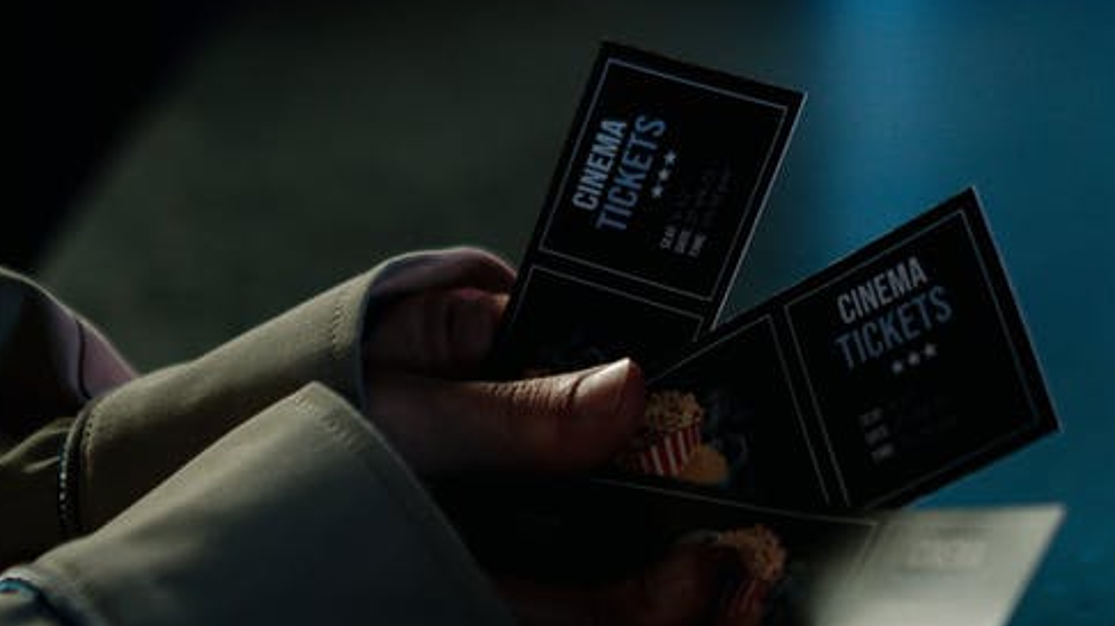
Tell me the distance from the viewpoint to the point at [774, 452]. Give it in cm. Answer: 108.2 cm
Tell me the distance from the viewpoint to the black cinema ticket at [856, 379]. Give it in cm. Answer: 108.1 cm
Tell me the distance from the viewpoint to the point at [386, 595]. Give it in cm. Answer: 97.7 cm
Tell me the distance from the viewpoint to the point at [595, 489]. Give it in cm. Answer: 107.2 cm
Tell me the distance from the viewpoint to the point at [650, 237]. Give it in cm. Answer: 110.5 cm
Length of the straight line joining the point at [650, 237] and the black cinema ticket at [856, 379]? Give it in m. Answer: 0.074 m
